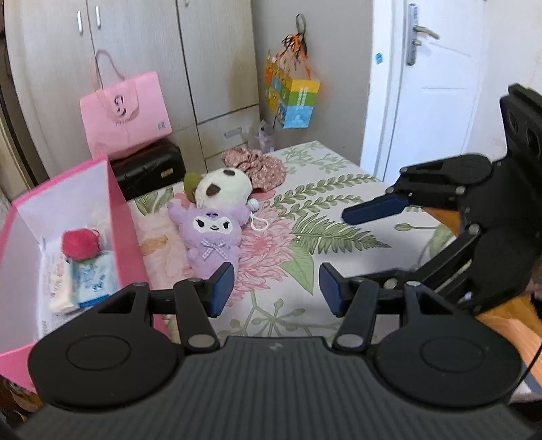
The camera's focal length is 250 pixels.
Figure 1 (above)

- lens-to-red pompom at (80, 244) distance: 0.25 m
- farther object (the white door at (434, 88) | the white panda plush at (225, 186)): the white door
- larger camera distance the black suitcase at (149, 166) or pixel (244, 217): the black suitcase at (149, 166)
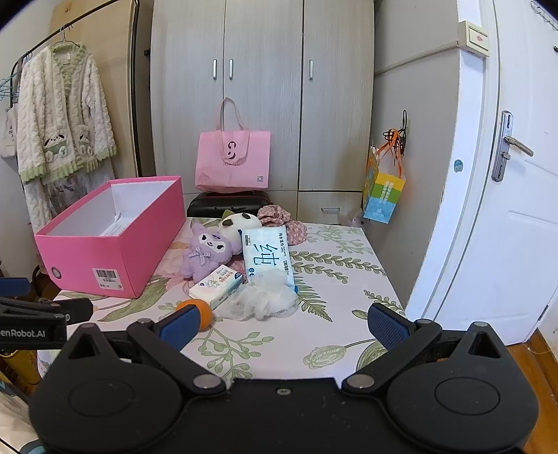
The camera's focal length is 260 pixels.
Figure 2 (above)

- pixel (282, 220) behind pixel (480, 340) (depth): 0.44 m
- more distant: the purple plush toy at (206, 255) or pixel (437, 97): pixel (437, 97)
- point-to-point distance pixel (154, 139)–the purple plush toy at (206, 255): 0.97 m
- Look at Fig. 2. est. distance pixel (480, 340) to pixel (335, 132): 1.22 m
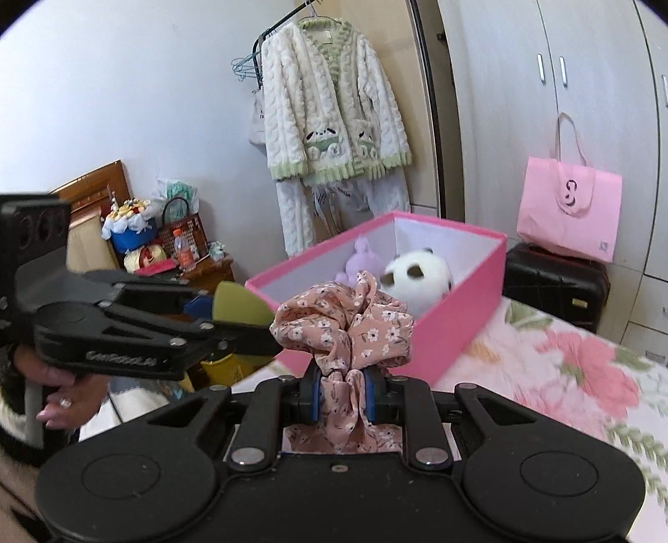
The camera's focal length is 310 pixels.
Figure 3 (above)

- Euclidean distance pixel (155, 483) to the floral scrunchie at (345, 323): 0.10 m
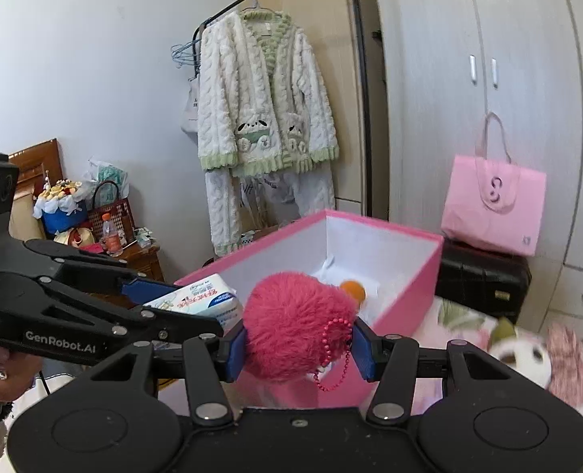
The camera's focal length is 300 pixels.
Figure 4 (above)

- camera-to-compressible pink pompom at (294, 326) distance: 0.12 m
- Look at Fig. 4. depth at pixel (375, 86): 1.16 m
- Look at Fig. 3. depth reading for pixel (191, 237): 1.19 m
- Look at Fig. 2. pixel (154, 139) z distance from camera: 1.05 m
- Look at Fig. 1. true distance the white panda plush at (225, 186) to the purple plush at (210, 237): 0.08 m
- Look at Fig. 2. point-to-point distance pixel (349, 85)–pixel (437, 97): 0.56 m
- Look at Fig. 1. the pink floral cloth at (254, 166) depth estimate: 0.40 m
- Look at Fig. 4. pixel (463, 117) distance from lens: 0.80 m
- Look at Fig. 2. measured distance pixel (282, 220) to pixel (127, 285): 0.31 m
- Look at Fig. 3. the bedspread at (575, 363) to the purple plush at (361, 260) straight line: 0.33 m
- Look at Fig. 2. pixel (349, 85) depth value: 1.02 m
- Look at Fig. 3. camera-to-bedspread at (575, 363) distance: 0.29 m
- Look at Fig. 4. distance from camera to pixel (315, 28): 1.09 m
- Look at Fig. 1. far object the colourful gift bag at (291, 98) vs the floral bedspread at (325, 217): the colourful gift bag
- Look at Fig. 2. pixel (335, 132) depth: 1.13 m
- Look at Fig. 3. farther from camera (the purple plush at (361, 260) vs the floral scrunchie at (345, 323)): the purple plush
